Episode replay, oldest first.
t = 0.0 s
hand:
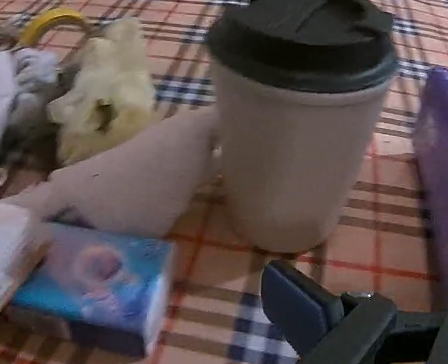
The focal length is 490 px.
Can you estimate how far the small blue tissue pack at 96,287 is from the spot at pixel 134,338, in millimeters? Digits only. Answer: 28
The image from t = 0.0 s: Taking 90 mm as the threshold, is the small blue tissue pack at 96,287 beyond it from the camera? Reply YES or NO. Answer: YES
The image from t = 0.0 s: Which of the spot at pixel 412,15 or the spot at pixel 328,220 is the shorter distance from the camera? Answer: spot at pixel 328,220
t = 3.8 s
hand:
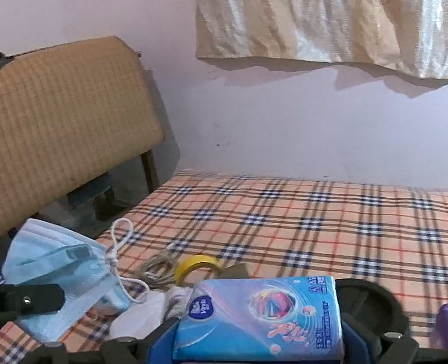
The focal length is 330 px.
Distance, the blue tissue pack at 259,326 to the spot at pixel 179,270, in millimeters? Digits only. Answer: 292
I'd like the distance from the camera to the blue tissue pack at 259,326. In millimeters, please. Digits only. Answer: 114
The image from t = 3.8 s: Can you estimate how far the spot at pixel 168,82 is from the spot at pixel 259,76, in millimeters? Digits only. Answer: 381
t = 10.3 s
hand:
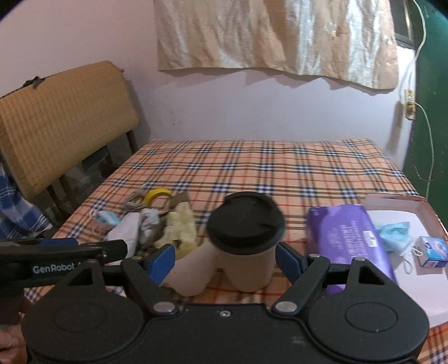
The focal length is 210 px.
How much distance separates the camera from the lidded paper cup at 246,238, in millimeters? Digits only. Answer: 191
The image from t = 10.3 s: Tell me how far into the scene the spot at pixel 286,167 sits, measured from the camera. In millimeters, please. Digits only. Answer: 523
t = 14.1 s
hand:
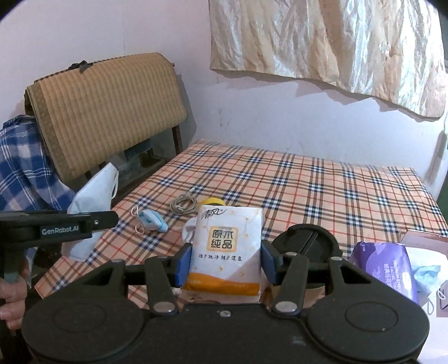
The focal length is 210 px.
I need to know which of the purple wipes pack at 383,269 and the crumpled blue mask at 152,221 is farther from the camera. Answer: crumpled blue mask
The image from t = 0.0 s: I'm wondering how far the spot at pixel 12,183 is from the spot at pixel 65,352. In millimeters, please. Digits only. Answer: 135
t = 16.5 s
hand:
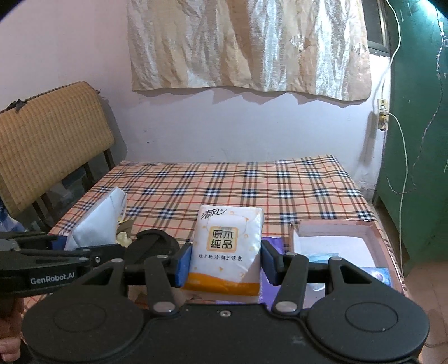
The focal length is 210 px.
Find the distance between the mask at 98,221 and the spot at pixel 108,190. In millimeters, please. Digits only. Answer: 562
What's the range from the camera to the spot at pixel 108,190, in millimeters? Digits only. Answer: 636
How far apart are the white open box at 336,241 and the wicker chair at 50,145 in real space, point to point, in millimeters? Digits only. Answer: 1160
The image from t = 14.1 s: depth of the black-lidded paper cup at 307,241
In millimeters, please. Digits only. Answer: 222
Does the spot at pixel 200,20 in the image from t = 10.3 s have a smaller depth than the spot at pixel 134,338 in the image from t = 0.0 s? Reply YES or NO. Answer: NO
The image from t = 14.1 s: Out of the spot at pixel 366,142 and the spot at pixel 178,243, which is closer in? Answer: spot at pixel 178,243
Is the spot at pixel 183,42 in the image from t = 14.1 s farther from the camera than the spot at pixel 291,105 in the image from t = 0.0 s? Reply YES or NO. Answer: YES
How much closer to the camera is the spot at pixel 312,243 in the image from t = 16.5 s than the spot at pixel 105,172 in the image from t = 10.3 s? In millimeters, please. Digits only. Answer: 1129
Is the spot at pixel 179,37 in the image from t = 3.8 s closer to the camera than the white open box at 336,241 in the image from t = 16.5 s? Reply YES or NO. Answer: NO
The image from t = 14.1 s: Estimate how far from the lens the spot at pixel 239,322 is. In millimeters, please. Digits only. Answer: 51
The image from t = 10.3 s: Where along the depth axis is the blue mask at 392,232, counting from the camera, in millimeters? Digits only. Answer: 243
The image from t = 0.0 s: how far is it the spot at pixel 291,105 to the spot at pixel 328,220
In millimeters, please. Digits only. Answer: 84
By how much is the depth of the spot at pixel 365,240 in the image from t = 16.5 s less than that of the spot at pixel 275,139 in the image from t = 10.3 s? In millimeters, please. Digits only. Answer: 744
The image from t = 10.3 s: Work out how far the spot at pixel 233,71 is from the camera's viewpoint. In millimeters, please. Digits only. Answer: 941
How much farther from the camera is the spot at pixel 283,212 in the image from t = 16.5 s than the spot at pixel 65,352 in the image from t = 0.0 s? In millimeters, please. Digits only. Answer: 273
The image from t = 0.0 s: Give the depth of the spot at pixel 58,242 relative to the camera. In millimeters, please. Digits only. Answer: 223
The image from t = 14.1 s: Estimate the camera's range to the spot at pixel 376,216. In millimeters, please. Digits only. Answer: 399
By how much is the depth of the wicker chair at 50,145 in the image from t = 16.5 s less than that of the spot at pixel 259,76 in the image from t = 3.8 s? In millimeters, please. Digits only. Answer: 406
